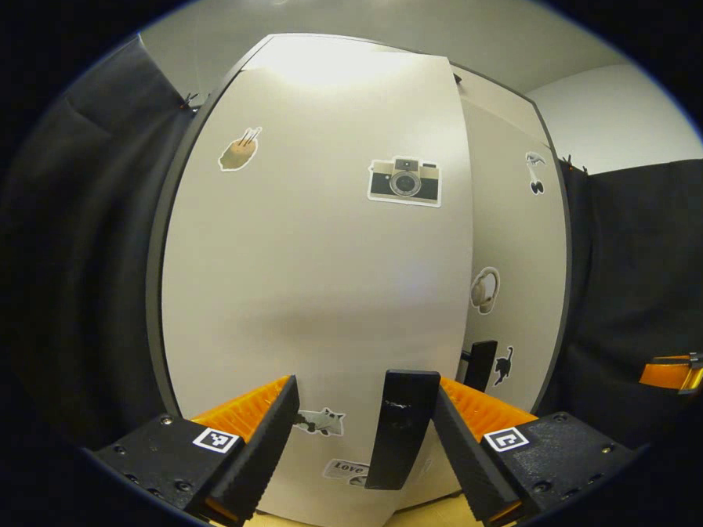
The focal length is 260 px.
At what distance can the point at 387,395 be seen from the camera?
0.446 ft

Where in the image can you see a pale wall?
(613,117)

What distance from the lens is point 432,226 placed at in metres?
0.155

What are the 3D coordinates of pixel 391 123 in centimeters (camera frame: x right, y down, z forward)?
(3.0, -12.5, 16.6)

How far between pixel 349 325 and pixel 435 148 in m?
0.156

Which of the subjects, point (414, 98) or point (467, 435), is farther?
point (414, 98)

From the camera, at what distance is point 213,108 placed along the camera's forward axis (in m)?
0.177

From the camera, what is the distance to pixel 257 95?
0.177 m

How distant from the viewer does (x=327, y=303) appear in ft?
0.502

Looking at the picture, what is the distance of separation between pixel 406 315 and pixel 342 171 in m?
0.118

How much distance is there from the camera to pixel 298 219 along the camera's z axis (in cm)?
16.0

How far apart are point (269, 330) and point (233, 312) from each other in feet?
0.100

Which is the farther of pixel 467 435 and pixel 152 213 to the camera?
pixel 152 213

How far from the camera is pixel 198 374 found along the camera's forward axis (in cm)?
15.4

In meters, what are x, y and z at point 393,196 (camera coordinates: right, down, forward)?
(0.028, -0.051, 0.159)

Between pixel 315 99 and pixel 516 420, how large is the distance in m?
0.281

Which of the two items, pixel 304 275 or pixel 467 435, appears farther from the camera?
pixel 304 275

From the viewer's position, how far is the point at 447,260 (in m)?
0.151
